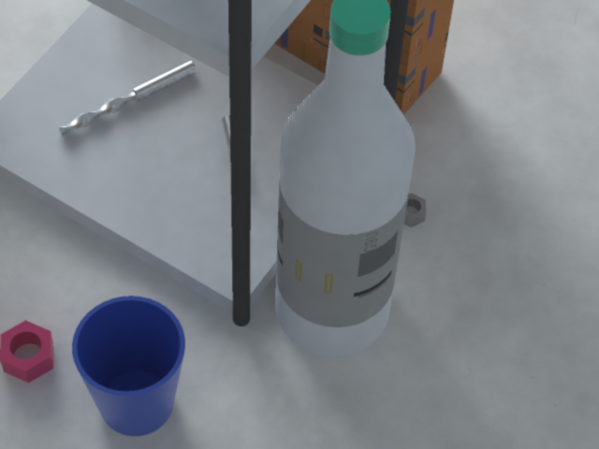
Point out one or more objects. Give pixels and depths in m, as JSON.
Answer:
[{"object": "nut", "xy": [23, 338], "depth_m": 1.006}]

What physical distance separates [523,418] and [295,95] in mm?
283

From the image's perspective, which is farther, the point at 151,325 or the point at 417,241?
the point at 417,241

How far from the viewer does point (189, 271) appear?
40.41 inches

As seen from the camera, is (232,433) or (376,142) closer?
(376,142)

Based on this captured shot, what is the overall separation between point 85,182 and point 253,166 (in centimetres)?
11.5

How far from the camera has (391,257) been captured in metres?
0.940

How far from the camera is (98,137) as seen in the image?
108.2 cm

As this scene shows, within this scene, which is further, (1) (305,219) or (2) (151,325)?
(2) (151,325)

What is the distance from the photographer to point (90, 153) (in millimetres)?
1074

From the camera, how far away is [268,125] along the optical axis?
109.2cm

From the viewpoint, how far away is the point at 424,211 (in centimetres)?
106.5

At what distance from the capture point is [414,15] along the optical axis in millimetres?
1022

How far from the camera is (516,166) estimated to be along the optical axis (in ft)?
3.611

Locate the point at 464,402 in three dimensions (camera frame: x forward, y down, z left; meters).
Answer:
(1.000, 0.114, -0.106)

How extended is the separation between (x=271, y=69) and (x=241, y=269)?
0.209 metres

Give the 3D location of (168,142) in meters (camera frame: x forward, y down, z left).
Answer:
(1.081, -0.057, 0.091)

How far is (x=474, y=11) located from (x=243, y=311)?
1.053 feet
